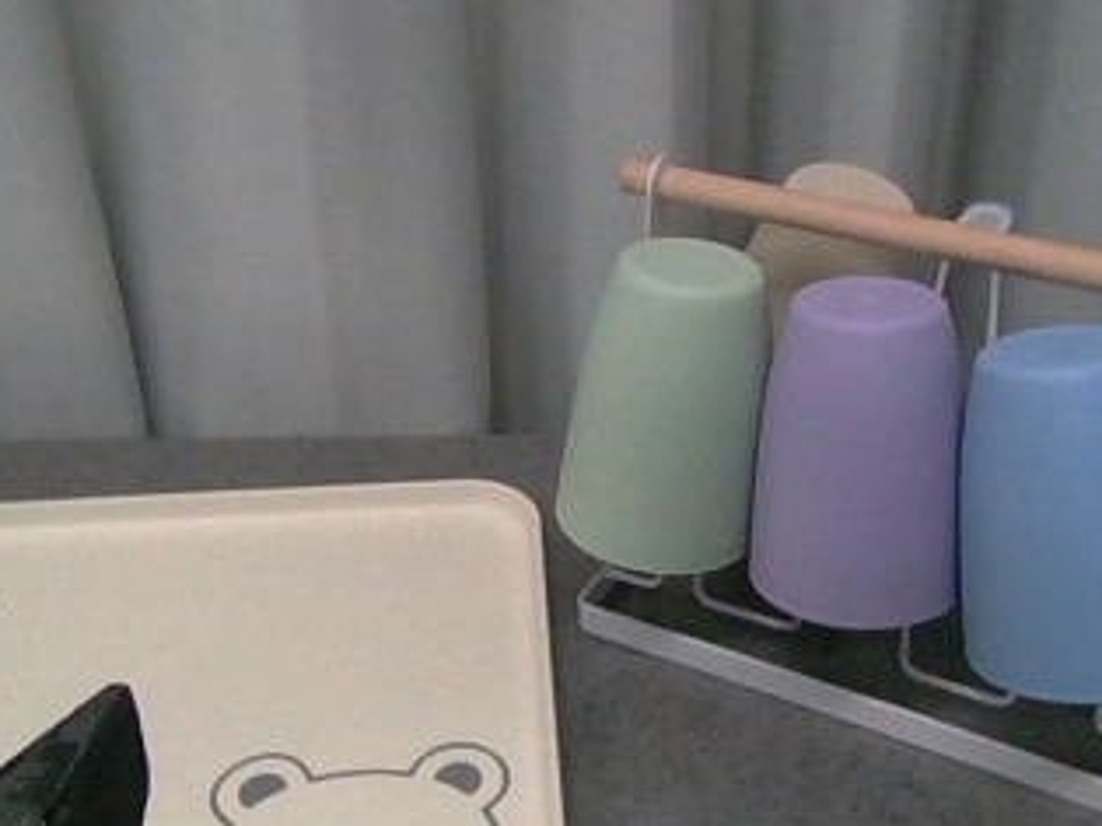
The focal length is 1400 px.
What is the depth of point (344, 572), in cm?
59.8
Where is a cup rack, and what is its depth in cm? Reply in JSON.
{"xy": [907, 687], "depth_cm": 51.4}
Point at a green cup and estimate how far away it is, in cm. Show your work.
Location: (659, 453)
Edge pixels: (646, 573), (683, 239)
Size in pixels = √((683 - 646)² + (573 - 239)²) = 336 px
Actual size ≈ 12.1 cm
Distance = focal length · actual size / size in pixels = 1400 · 12.1 / 336 = 50.4 cm
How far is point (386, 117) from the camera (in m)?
0.614
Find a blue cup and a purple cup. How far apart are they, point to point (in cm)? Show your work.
Blue cup: pixel (1079, 530), depth ≈ 41.9 cm
Purple cup: pixel (851, 540), depth ≈ 45.8 cm
Gap across the image ≈ 6.1 cm
Depth gap = 45.8 - 41.9 = 3.9 cm
Total distance = √(gap across the image² + depth gap²) = √(6.1² + 3.9²) = 7.2 cm
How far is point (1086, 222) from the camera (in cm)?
66.1
